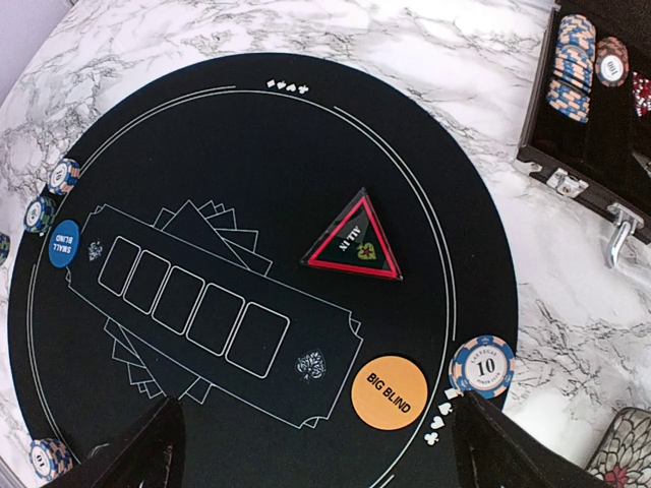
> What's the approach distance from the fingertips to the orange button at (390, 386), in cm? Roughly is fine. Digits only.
8
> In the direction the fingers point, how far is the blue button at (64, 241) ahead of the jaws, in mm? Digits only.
196
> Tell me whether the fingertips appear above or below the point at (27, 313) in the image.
below
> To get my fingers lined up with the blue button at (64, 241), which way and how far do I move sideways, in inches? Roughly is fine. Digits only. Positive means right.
-10
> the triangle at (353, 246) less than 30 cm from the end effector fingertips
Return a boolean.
true
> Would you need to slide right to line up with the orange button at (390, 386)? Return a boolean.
true
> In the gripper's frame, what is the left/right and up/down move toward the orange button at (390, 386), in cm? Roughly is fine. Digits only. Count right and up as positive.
[5, -9]
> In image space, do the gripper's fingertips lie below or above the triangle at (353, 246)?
below
